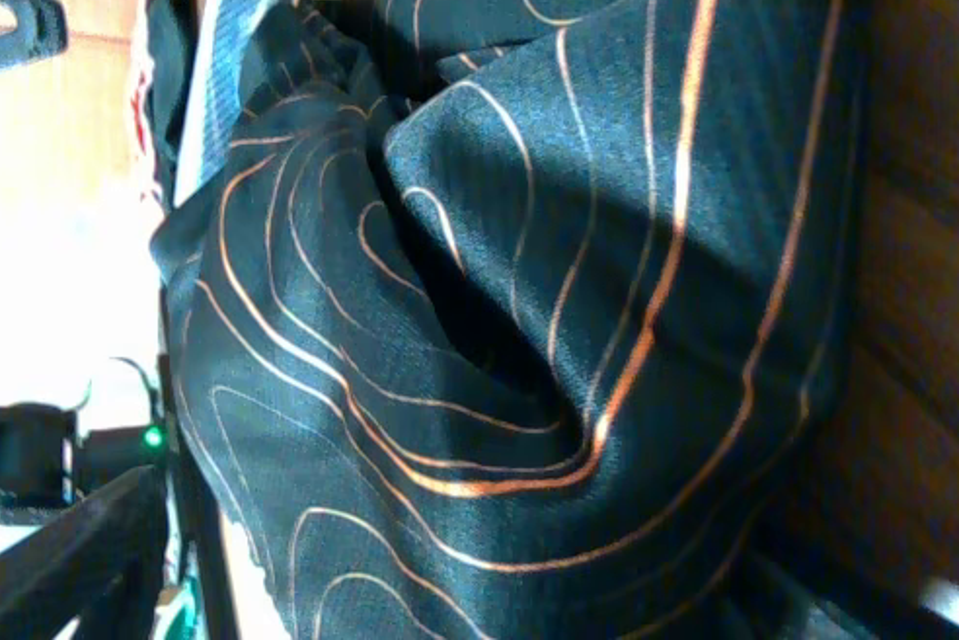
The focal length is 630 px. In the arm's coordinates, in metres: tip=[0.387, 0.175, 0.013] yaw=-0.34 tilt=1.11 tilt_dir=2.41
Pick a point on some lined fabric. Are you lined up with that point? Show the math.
Lined fabric: at (503, 248)
Spot straight below the gripper: (411, 518)
Gap right in the picture ~ 0.017 m
Gap up in the picture ~ 0.041 m
Picture right, in the arm's axes = (cos(yaw), sin(yaw)) = (cos(-0.34), sin(-0.34)) = (0.943, -0.333)
Picture up, in the arm's axes = (-sin(yaw), cos(yaw)) = (0.333, 0.943)
Move = gap right * picture right + gap up * picture up = 0.017 * (0.943, -0.333) + 0.041 * (0.333, 0.943) = (0.030, 0.033) m
Goal = tip + move = (0.387, 0.175) + (0.030, 0.033) = (0.417, 0.208) m
Length of the move = sqrt(0.030**2 + 0.033**2) = 0.045 m
Lined up (within 0.02 m)? 0.045 >= 0.02, so no
